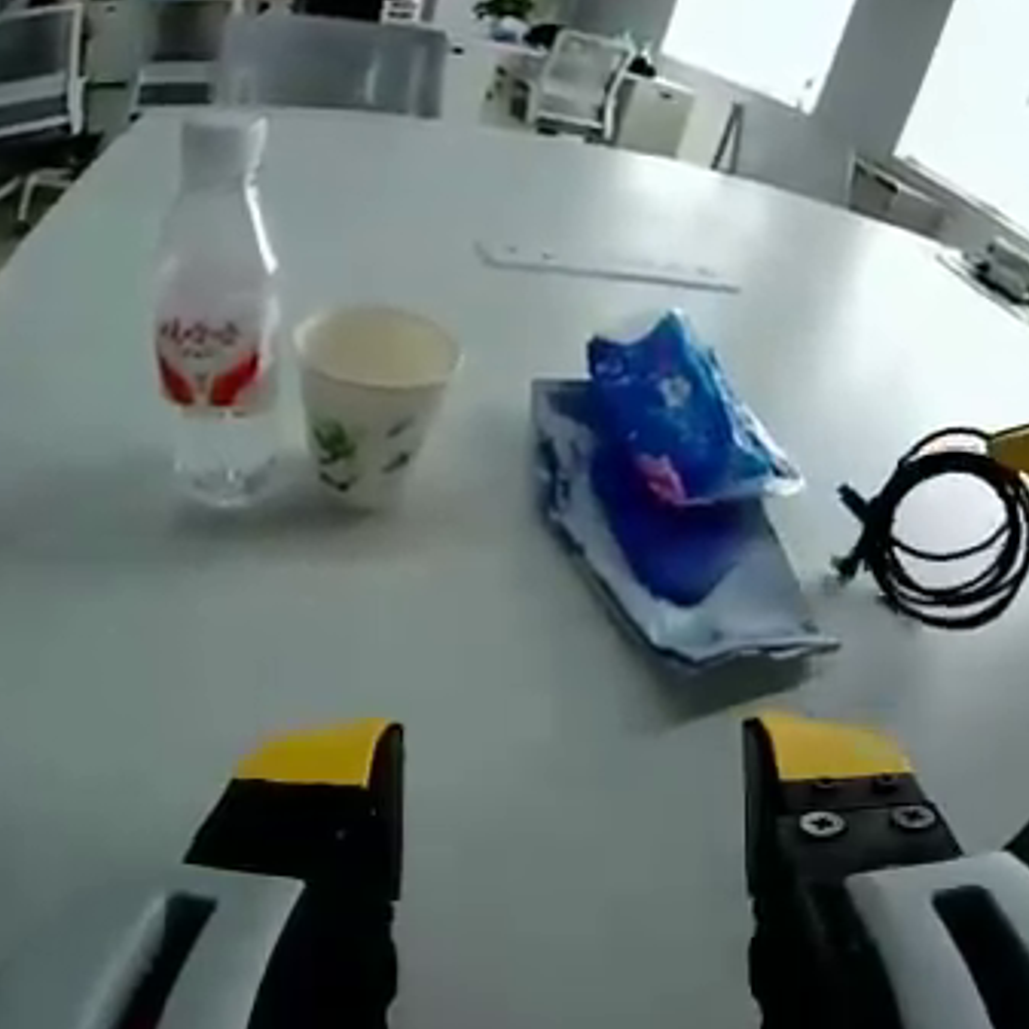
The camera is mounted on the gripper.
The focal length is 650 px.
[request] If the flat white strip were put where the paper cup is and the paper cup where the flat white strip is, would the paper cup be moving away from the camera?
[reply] yes
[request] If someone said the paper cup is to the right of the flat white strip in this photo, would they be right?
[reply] no
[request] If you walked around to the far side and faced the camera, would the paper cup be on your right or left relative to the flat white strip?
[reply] right
